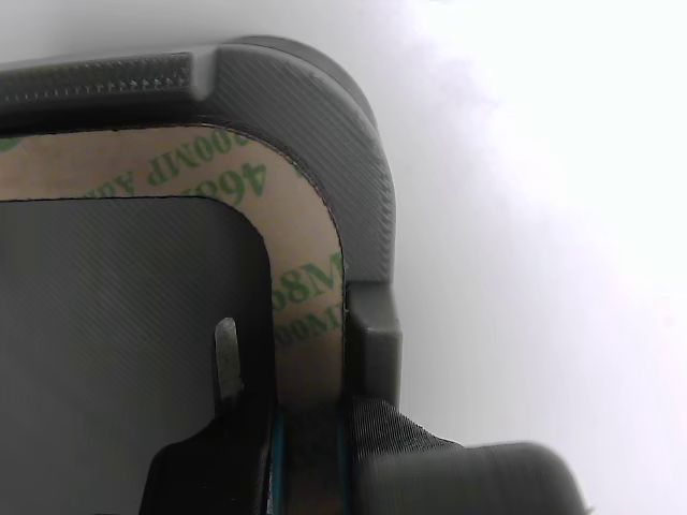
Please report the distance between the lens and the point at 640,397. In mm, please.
It's about 210 millimeters away.
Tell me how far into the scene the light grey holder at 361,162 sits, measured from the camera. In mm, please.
The depth is 129 millimeters.
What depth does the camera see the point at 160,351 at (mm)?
Somewhere near 141 millimeters.
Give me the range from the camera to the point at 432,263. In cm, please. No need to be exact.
19 centimeters from the camera.
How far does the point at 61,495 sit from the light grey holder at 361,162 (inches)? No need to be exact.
Around 4 inches.
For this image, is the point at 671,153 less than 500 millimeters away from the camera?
yes
